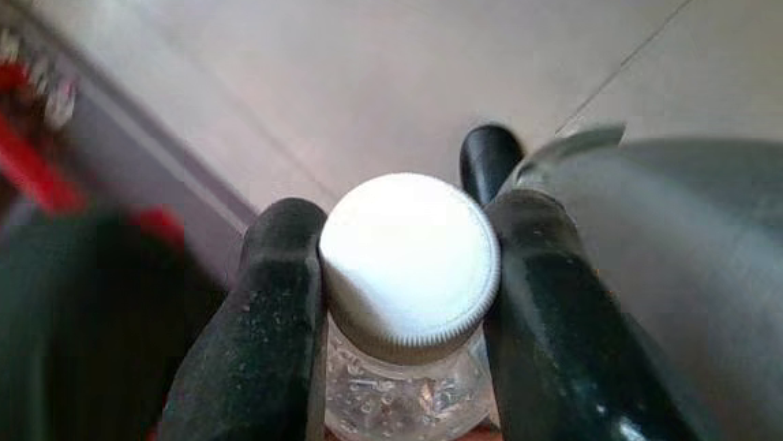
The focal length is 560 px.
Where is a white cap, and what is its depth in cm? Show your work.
Position in the image: (408, 245)
Endpoints: (396, 173), (427, 361)
Size in the image = sqrt((427 - 396)^2 + (361 - 173)^2) = 191 px
True size ≈ 2.9 cm
Distance = focal length * true size / size in the image = 560 * 2.9 / 191 = 8.5 cm
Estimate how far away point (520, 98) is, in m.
0.624
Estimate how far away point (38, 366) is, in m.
0.258
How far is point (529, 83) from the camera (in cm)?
61.9
